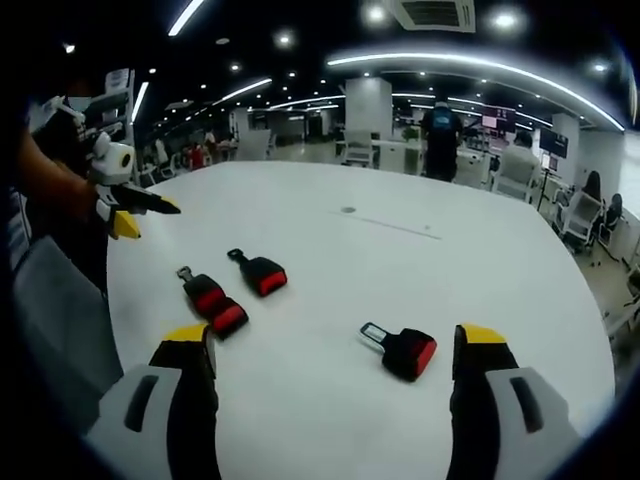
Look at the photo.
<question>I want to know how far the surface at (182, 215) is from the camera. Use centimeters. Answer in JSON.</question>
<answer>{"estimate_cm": 62.8}</answer>
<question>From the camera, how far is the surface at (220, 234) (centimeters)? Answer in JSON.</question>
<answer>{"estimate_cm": 48.5}</answer>
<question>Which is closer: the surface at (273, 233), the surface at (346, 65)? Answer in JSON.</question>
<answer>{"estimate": "surface at (273, 233)"}</answer>
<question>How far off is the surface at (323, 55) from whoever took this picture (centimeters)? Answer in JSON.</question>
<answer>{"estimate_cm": 356.1}</answer>
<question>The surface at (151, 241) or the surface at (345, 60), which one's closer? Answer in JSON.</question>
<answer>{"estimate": "surface at (151, 241)"}</answer>
